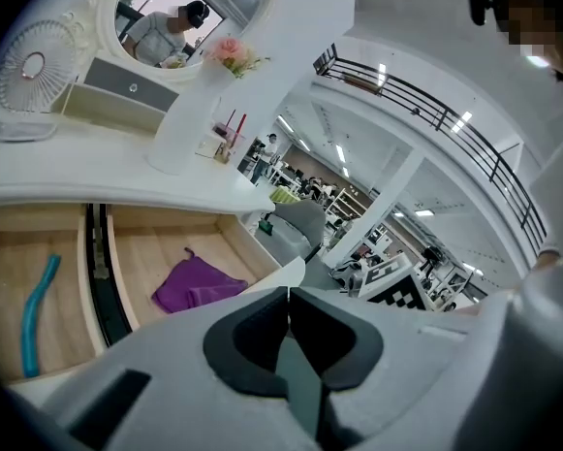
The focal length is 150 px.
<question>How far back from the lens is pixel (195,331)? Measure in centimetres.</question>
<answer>I'd say 5.0 cm.</answer>
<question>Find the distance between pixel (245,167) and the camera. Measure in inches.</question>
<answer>The camera is 160.8 in from pixel (245,167).</answer>
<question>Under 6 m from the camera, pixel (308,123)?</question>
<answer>Yep</answer>
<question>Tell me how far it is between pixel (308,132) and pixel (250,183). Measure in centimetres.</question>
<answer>Roughly 438.6 cm.</answer>
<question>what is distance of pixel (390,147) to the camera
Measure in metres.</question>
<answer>Depth: 2.398 m.</answer>
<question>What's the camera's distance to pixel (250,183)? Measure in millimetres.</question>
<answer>The depth is 573 mm.</answer>
